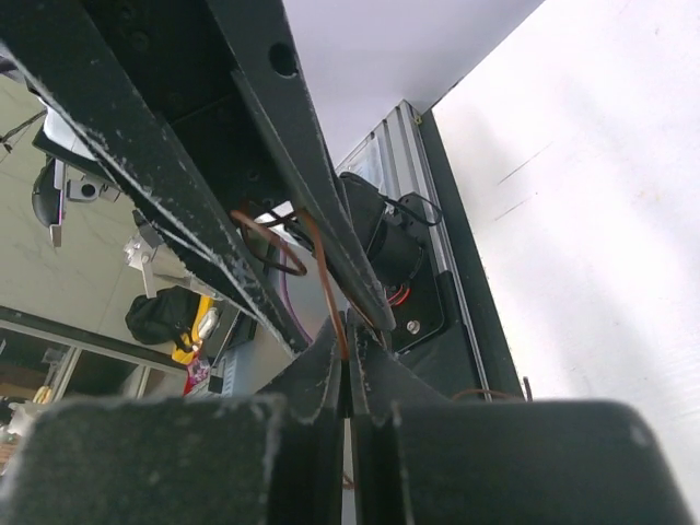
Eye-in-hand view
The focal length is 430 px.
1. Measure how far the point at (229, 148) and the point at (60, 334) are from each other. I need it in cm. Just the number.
271.6
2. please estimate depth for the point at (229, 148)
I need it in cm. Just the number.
13.7
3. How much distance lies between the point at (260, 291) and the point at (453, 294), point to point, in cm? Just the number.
32.3
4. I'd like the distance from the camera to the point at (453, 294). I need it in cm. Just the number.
41.4
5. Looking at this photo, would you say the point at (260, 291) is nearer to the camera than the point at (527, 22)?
yep
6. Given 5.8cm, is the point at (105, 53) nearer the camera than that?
nope
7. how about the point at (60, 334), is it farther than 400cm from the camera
nope
